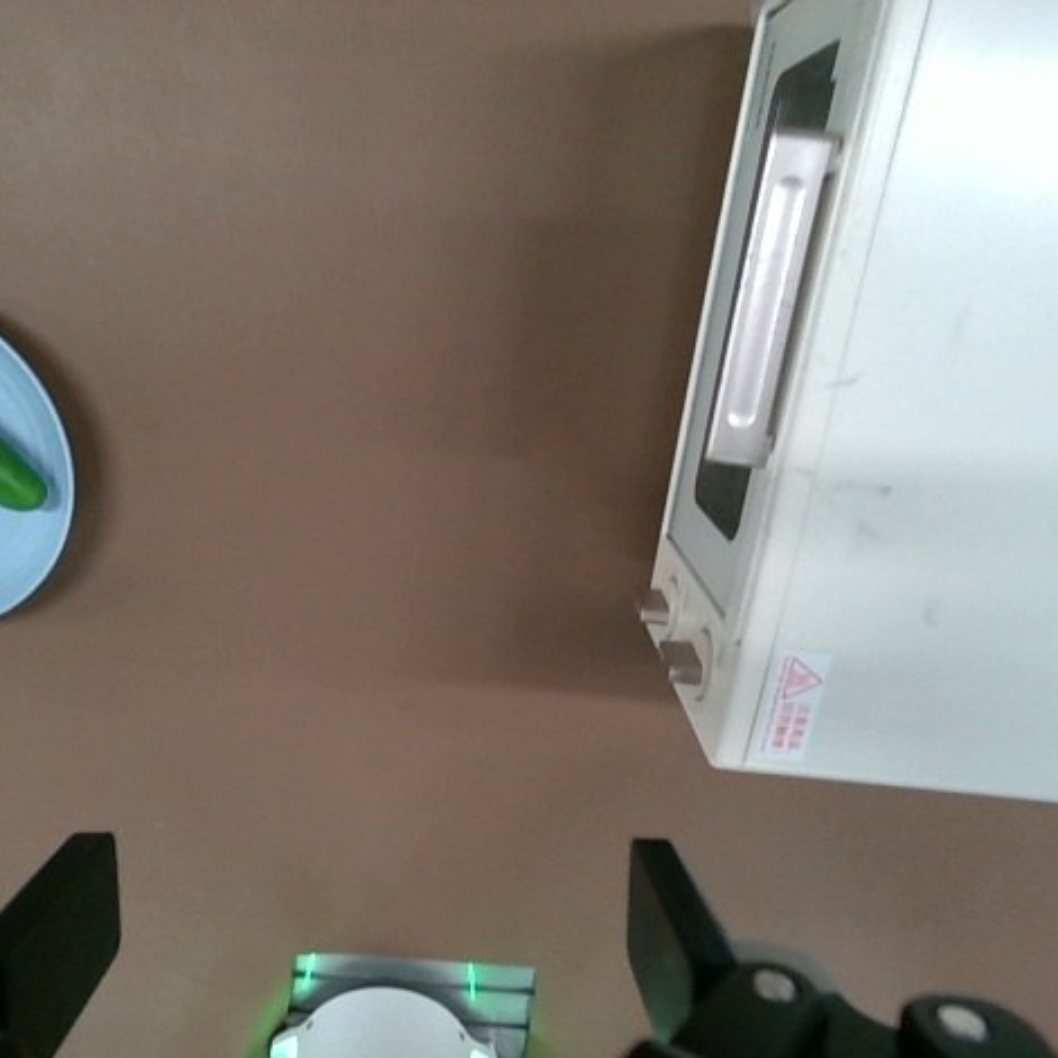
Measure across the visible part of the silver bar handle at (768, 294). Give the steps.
Real size ≈ 13.3 cm
Edge pixels: (731, 465), (805, 131)
Size in the image = √((805 − 731)² + (465 − 131)²) = 342 px
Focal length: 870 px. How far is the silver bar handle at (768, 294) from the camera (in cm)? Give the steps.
Distance from the camera = focal length × real size ÷ size in the image = 870 × 13.3 ÷ 342 = 33.8 cm
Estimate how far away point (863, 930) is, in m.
0.690
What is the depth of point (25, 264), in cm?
52.5
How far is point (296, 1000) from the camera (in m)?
0.712
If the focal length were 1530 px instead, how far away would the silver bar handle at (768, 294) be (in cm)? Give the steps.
Distance from the camera = focal length × real size ÷ size in the image = 1530 × 13.3 ÷ 342 = 59.5 cm
